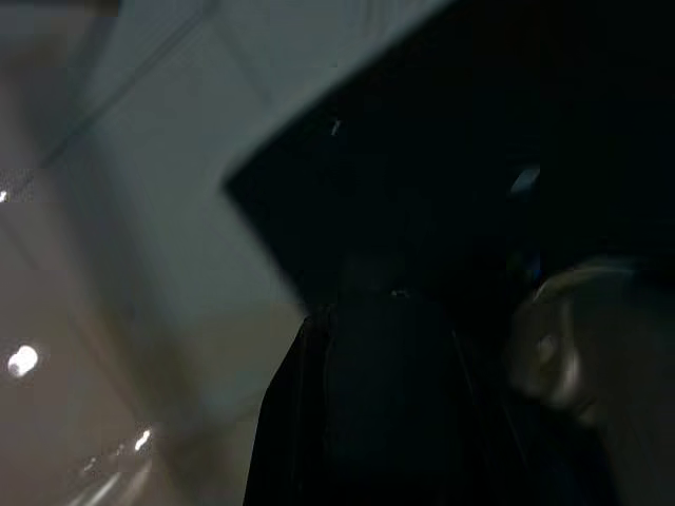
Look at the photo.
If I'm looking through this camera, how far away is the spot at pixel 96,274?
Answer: About 0.862 meters.
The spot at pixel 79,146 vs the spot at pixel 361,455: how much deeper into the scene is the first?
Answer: About 0.753 meters.
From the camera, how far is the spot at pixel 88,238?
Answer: About 0.844 meters.
